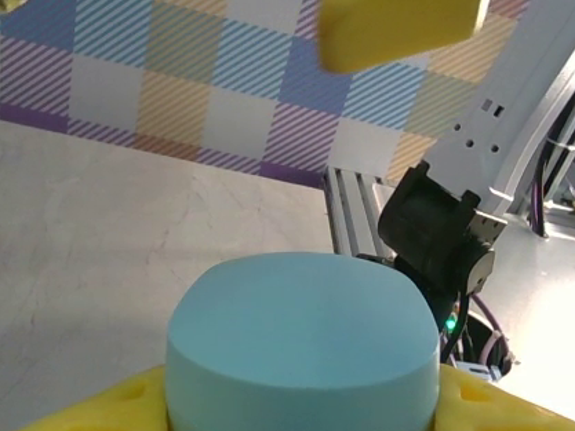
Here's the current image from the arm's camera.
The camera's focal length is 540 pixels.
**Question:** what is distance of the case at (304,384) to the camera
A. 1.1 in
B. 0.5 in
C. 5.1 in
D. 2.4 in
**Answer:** D.

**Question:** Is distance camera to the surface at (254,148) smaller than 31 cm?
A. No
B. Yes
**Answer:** A.

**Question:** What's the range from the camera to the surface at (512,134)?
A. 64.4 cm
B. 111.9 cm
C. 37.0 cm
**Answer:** C.

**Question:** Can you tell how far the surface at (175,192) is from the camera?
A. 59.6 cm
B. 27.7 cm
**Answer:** A.

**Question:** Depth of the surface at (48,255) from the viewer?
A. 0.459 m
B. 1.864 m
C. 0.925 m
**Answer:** A.

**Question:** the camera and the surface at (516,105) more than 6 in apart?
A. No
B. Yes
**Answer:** B.

